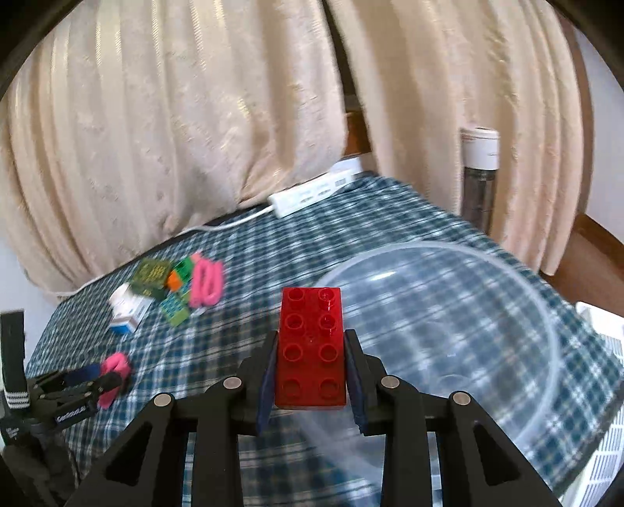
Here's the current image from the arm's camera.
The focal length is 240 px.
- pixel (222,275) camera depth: 31 centimetres
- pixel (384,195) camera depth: 43 centimetres
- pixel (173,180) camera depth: 46 centimetres
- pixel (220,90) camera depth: 35 centimetres
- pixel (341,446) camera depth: 14 centimetres
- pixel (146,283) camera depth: 31 centimetres
